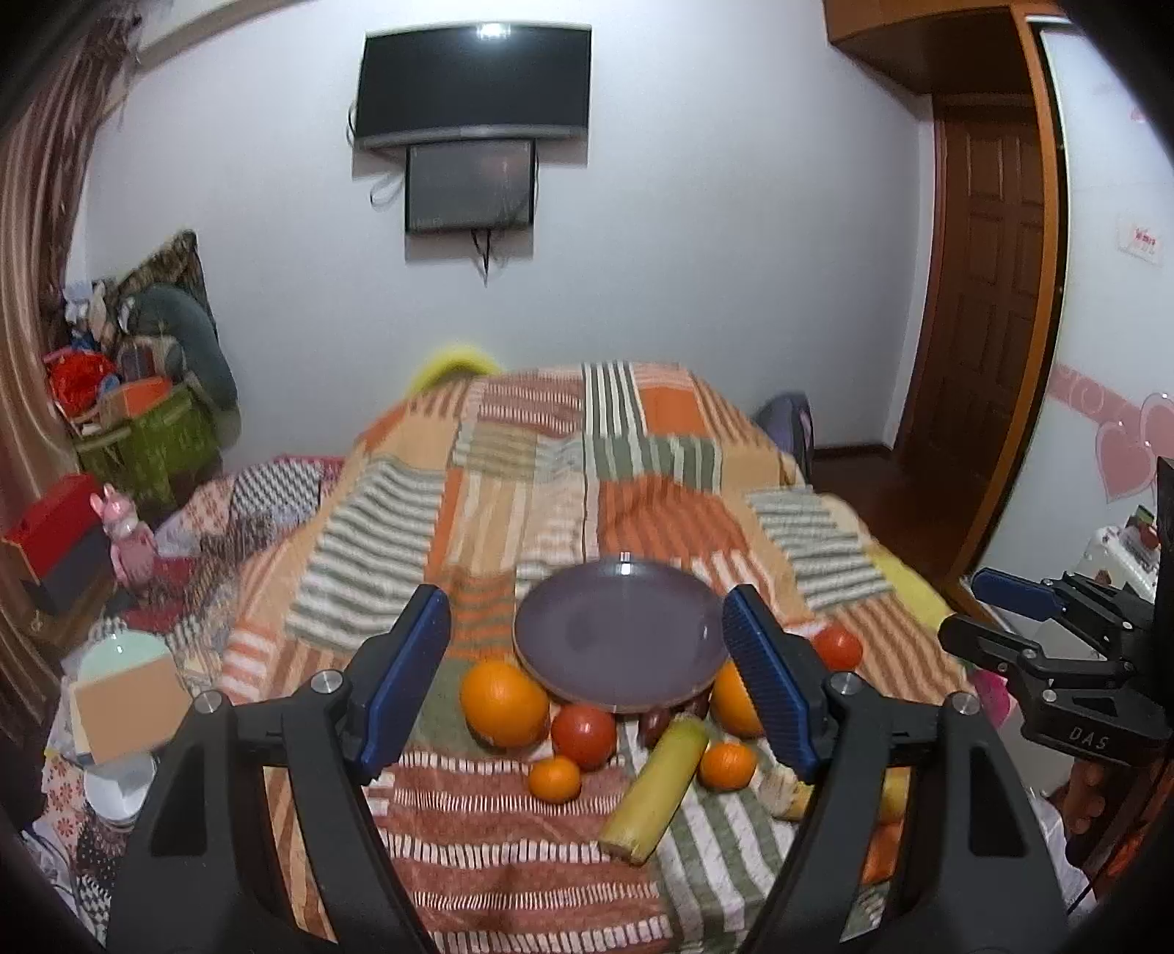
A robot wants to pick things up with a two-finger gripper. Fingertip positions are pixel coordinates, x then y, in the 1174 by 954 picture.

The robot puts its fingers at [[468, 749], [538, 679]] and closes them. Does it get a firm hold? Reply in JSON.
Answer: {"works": true}

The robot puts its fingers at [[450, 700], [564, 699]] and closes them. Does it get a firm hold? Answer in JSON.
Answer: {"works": true}

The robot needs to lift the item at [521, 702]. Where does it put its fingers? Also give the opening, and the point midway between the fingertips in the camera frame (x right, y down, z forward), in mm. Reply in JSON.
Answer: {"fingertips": [[461, 748], [543, 677]], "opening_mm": 85, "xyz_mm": [-60, 168, 282]}

